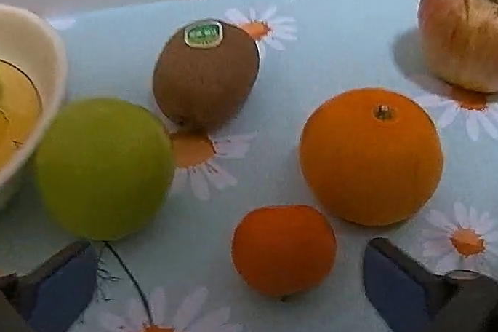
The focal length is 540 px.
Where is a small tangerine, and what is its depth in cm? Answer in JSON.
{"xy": [283, 250], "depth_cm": 17.4}
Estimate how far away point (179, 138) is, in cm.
25.6
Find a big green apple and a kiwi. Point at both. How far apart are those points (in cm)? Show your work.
Big green apple: pixel (105, 169), depth ≈ 18.6 cm
Kiwi: pixel (206, 76), depth ≈ 24.4 cm
Offset in the image plane ≈ 5.0 cm
Depth offset = 24.4 − 18.6 = 5.8 cm
Distance = √(offset in the image plane² + depth offset²) = √(5.0² + 5.8²) = 7.7 cm
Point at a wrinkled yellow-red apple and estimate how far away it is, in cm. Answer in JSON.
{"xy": [483, 25], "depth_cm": 23.8}
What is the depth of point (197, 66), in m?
0.245
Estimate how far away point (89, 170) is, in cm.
18.5
